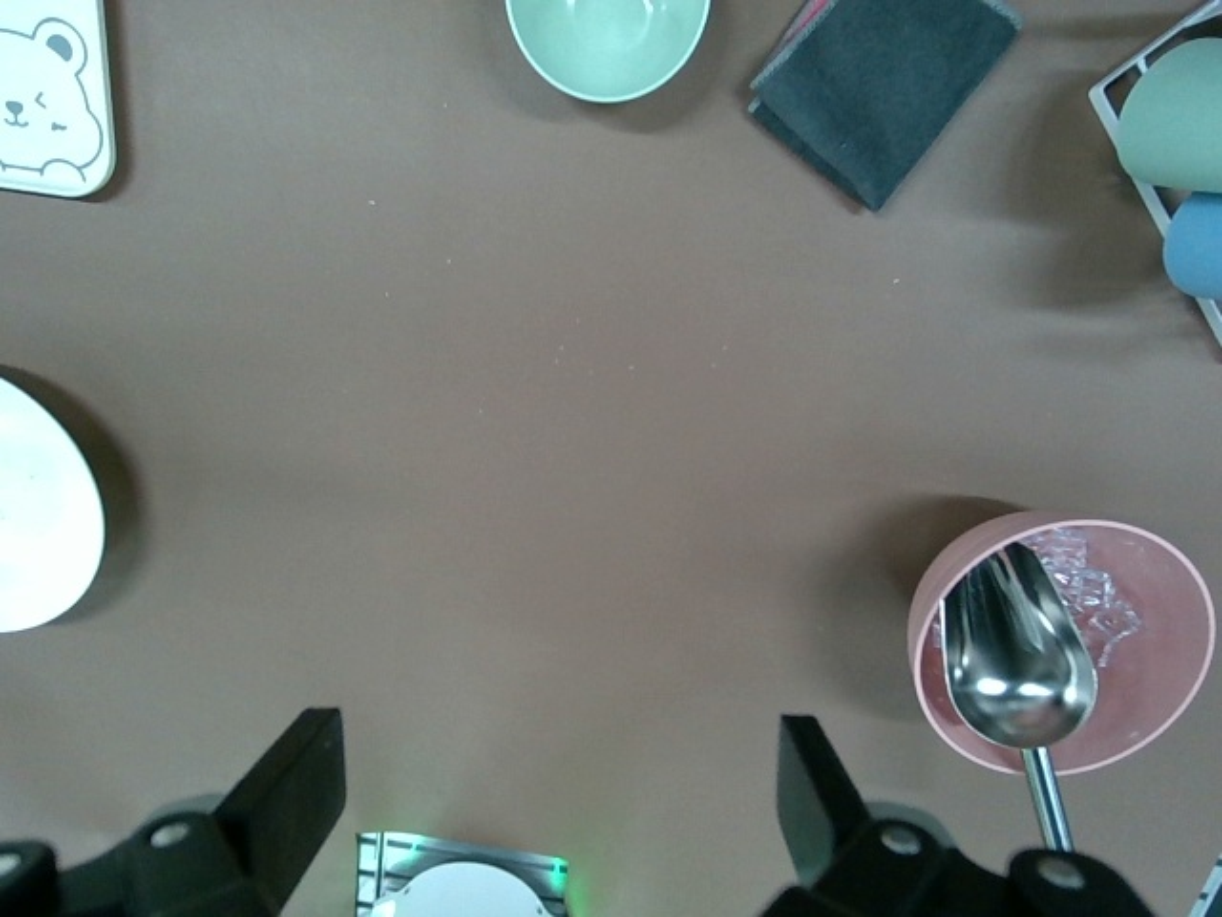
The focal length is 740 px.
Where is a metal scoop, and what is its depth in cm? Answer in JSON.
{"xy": [1020, 669], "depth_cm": 52.0}
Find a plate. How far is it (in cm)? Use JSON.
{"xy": [52, 526], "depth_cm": 58.9}
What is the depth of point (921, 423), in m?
0.551
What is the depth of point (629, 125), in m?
0.498
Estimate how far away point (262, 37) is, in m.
0.490
